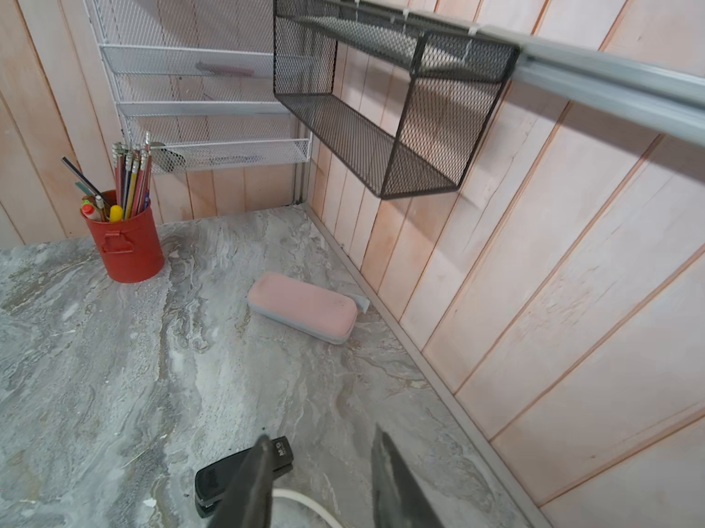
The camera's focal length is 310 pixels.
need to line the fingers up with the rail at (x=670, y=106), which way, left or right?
right

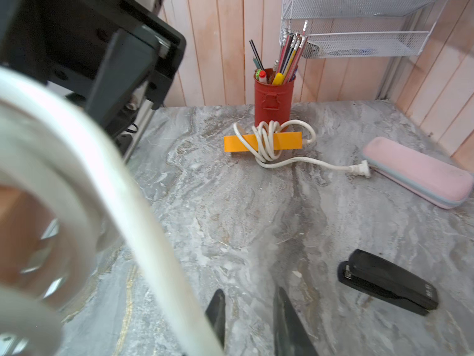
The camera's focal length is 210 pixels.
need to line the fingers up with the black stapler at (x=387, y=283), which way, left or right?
right

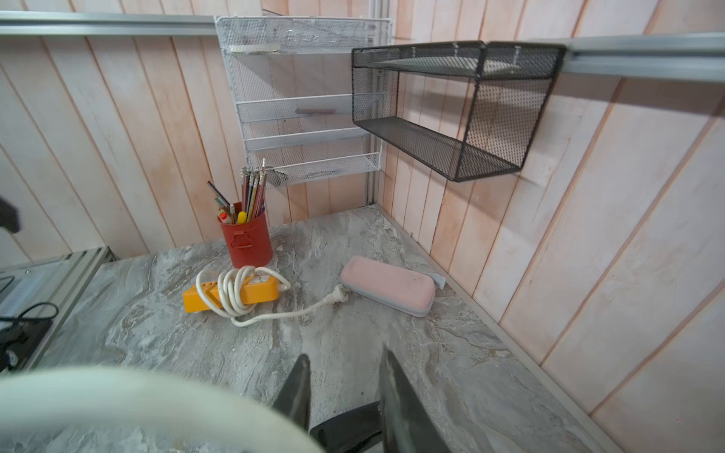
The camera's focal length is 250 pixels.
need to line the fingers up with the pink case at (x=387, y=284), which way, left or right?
right

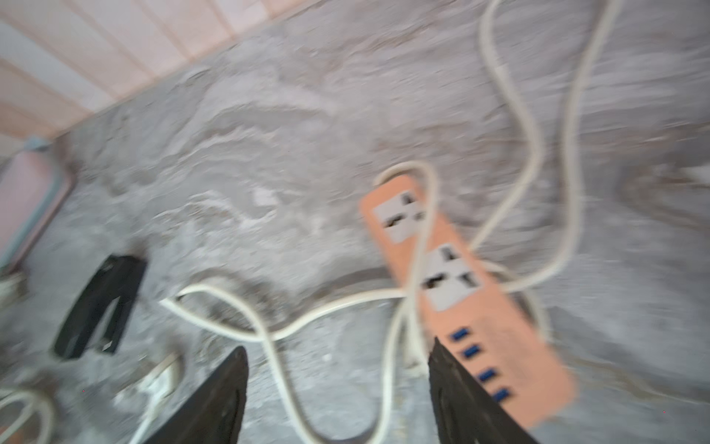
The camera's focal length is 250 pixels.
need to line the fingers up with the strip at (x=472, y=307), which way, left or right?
right

